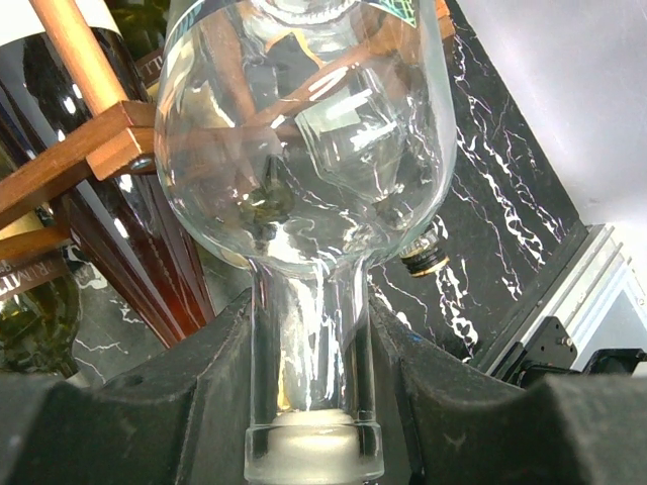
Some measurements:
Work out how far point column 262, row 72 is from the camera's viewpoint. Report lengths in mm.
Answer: Close to 105 millimeters.
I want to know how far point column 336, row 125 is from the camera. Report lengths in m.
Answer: Point column 336, row 125 sits about 0.104 meters away.
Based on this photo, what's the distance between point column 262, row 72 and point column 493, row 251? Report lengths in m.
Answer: It comes to 0.490 meters.
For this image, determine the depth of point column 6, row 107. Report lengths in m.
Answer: That's 0.180 meters.
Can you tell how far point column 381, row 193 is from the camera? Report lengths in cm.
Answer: Point column 381, row 193 sits about 11.0 centimeters away.
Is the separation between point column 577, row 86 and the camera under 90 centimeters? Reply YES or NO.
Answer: YES
